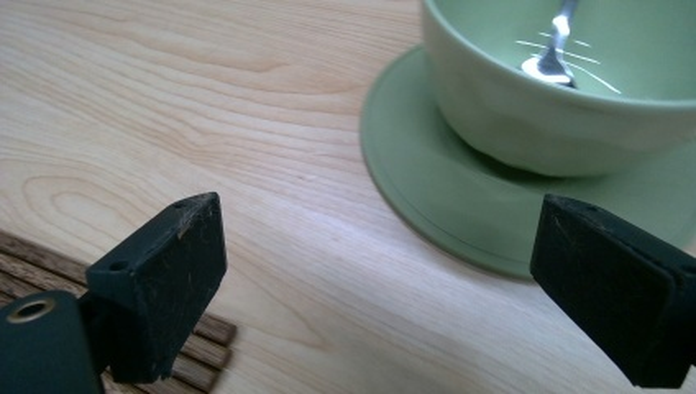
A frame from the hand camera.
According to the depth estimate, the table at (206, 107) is 0.202 metres from the camera.
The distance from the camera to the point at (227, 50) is 0.230 metres.
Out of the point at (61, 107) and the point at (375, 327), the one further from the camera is the point at (61, 107).
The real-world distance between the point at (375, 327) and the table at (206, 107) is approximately 0.151 metres.
